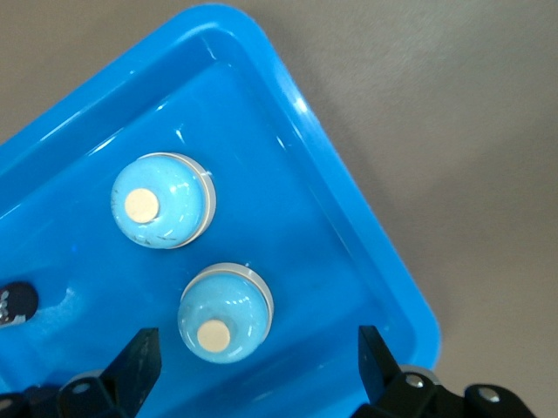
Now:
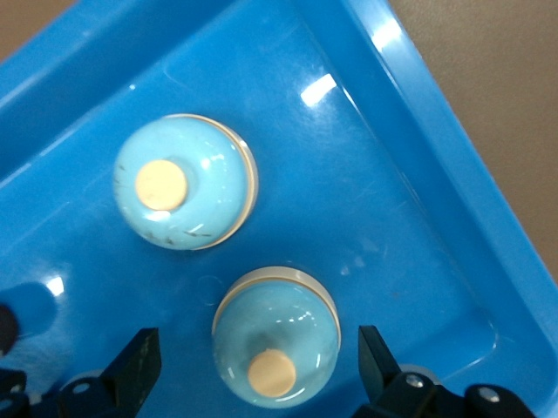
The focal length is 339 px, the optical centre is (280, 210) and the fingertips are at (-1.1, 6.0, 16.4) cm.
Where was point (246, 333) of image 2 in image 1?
[199, 309]
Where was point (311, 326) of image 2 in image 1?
[246, 305]
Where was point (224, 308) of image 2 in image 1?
[187, 292]
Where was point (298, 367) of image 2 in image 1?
[233, 332]
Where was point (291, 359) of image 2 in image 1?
[228, 326]
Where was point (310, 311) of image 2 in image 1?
[246, 294]
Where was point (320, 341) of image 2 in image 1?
[251, 316]
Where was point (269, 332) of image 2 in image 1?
[214, 308]
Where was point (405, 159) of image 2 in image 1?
[318, 189]
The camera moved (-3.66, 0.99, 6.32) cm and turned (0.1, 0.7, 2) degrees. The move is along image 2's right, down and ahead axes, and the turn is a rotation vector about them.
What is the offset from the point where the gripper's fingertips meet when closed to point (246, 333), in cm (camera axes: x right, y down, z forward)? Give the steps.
Same point in image 1: (199, 309)
Lens distortion: small
With the camera's turn undone = (199, 309) rotated by (-0.1, -0.7, -2) degrees = (198, 313)
Disparity in x = 198 - 246 = -48 px
Pixels from centre = 198 - 280 = -82 px
Depth = (focal length * move right - pixels from centre * move ahead) / disparity = (339 * (-3.66) - (-82) * 6.32) / (-48) = (-1240.74 - (-518.24)) / (-48) = -722.5 / (-48) = 15.1 cm
Right of the camera = (x - centre x) * depth / focal length = (246 - 280) * 15.1 / 339 = -1.5 cm
Down from the camera = (y - centre y) * depth / focal length = (333 - 210) * 15.1 / 339 = 5.5 cm
Offset = (right, down, depth) - fingertips = (-1.5, 5.5, 15.1) - (-1.1, 6.0, 16.4) = (-0.4, -0.5, -1.3) cm
Between the fingers? yes
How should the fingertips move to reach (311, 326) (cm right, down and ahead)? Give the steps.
Same point in image 1: (246, 305)
Lens distortion: small
With the camera's turn undone = (246, 305) rotated by (-0.1, -0.7, -2) degrees = (245, 307)
Disparity in x = 245 - 311 = -66 px
Pixels from centre = 245 - 280 = -35 px
Depth = (focal length * move right - pixels from centre * move ahead) / disparity = (339 * (-3.66) - (-35) * 6.32) / (-66) = (-1240.74 - (-221.2)) / (-66) = -1019.54 / (-66) = 15.4 cm
Right of the camera = (x - centre x) * depth / focal length = (311 - 280) * 15.4 / 339 = 1.4 cm
Down from the camera = (y - centre y) * depth / focal length = (326 - 210) * 15.4 / 339 = 5.3 cm
Offset = (right, down, depth) - fingertips = (1.4, 5.3, 15.4) - (-1.1, 6.0, 16.4) = (2.5, -0.7, -1.0) cm
Between the fingers? maybe
